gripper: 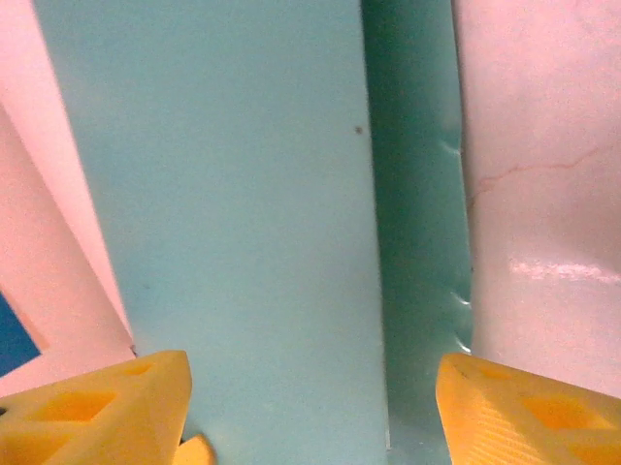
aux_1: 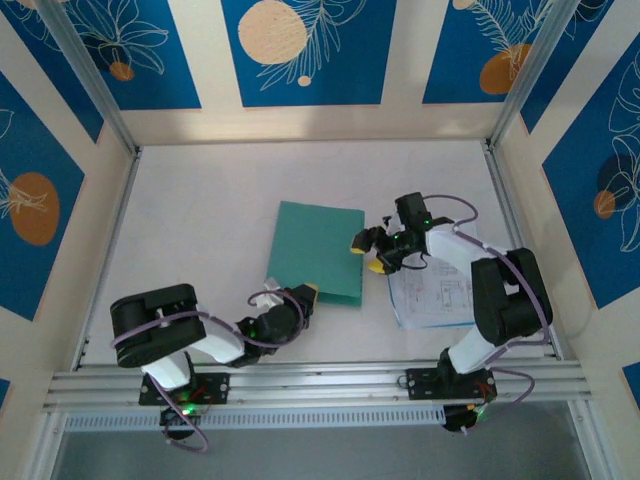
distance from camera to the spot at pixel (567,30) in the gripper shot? About 7.8 centimeters from the camera.
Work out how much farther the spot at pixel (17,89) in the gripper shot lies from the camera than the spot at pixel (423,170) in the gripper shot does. The spot at pixel (17,89) in the gripper shot sits 34.2 centimeters further back.
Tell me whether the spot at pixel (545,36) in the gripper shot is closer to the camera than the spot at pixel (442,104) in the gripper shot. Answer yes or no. Yes
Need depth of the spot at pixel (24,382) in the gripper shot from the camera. It's roughly 64.3 centimeters from the lens.
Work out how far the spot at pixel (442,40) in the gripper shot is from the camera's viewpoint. Roughly 9.5 centimeters from the viewpoint.
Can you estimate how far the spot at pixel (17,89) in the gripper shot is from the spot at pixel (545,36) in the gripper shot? Approximately 56.7 centimeters.
